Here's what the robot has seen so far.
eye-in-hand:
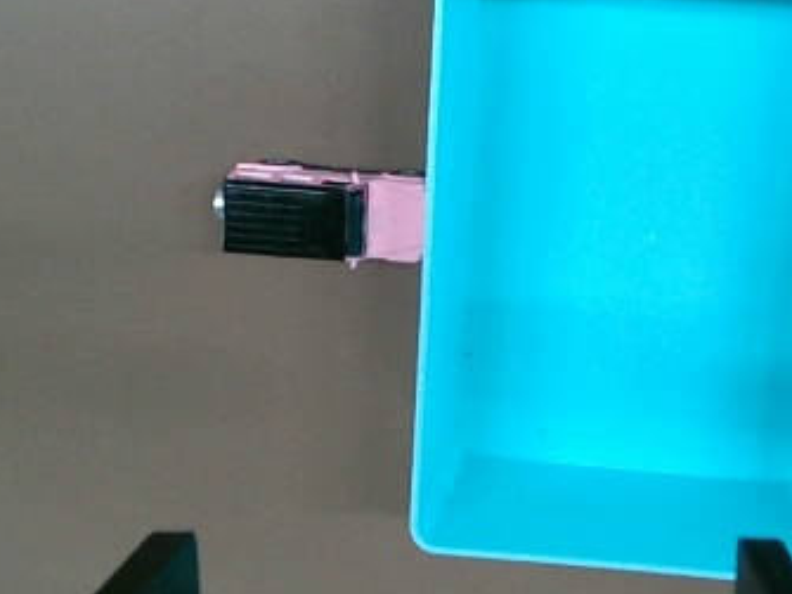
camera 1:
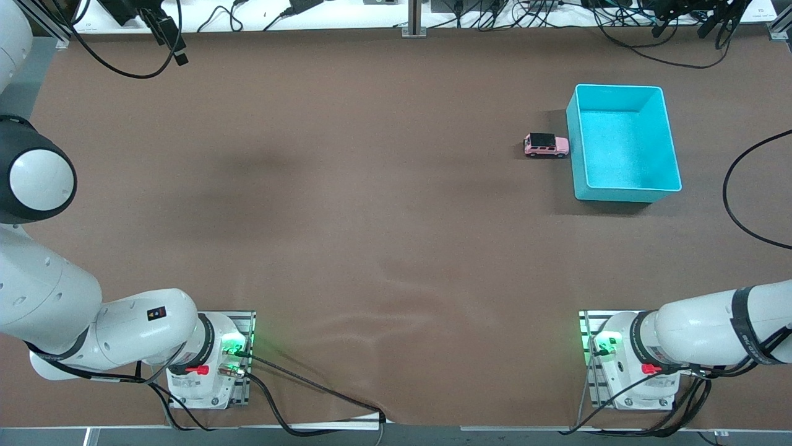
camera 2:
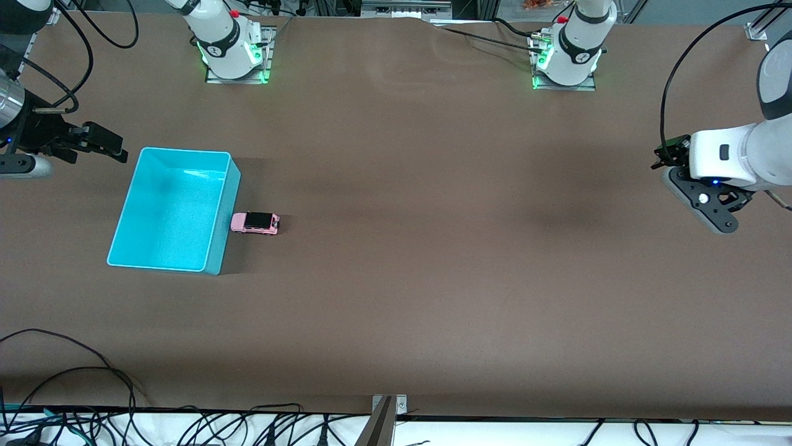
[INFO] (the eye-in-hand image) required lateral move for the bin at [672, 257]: Right
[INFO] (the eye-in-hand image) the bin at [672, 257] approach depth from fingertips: 39.1 cm
